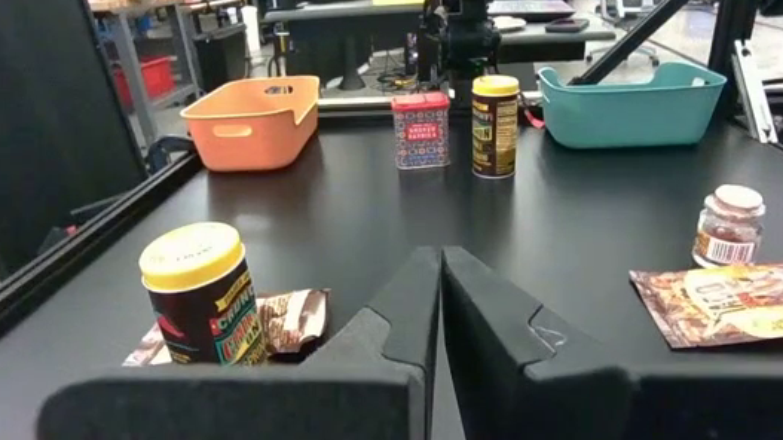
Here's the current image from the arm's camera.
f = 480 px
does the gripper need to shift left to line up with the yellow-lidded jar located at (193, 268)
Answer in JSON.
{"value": true}

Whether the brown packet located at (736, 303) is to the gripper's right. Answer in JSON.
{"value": true}

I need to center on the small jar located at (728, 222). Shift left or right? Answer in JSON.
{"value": "right"}

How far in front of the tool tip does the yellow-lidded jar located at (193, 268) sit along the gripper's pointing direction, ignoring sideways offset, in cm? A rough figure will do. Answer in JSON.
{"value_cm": 10}

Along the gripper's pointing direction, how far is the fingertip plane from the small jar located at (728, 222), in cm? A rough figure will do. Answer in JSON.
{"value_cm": 22}

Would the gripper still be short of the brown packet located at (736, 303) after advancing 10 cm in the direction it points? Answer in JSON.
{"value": true}

